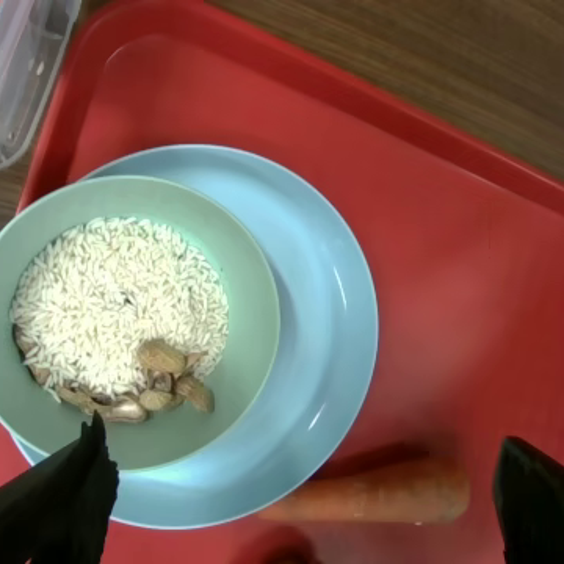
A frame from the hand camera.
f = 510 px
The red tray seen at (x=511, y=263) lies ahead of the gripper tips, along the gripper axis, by 236 millimeters.
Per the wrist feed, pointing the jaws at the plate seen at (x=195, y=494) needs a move down.
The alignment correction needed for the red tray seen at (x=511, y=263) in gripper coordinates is 136 millimeters right and 64 millimeters down.
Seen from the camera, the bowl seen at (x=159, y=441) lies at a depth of 219 millimeters.
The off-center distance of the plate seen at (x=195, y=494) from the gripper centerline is 56 millimeters left.
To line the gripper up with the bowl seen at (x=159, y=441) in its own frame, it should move 63 millimeters left and 85 millimeters down.
